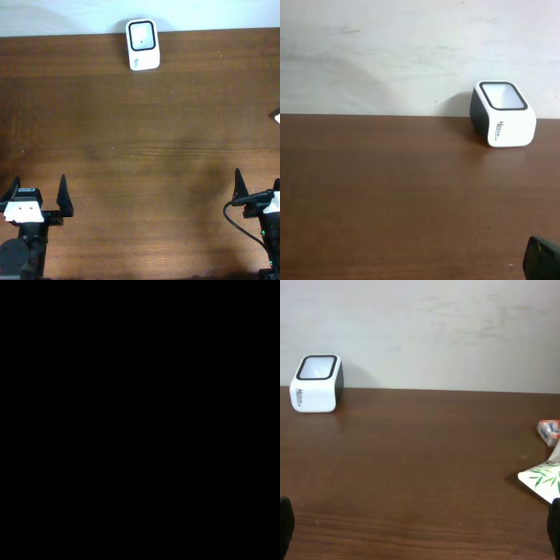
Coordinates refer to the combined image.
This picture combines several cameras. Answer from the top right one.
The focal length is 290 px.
The white barcode scanner located at (504, 113) is roughly 122 millimetres across.
